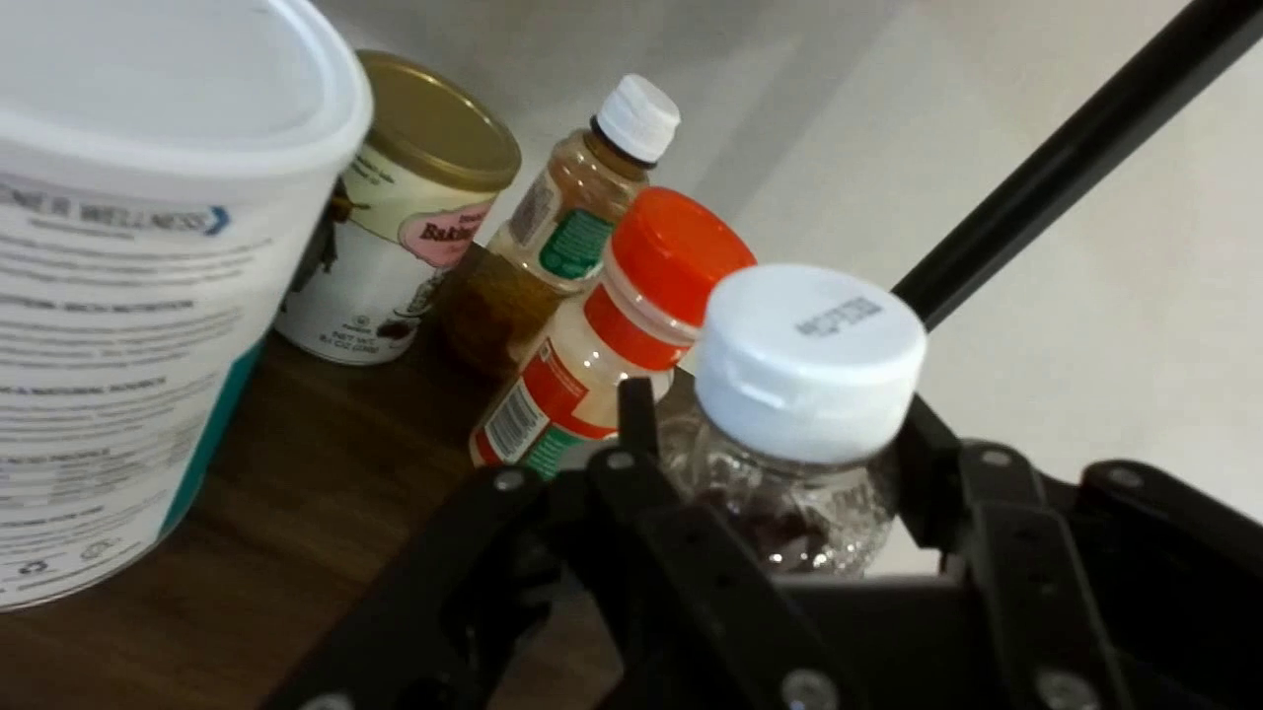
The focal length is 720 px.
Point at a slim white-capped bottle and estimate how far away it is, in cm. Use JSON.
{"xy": [572, 216], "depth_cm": 28.7}
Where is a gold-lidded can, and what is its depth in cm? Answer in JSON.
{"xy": [396, 216], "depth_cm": 24.8}
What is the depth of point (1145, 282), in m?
0.497
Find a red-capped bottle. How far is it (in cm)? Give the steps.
Location: (592, 365)
Endpoints: (554, 312), (667, 391)
Size in the image = √((667 - 554)² + (391 - 312)²) = 138 px
Real size ≈ 5.1 cm
Depth = focal length × real size / size in the image = 720 × 5.1 / 138 = 26.6 cm
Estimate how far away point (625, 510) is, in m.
0.109
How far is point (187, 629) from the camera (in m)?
0.197
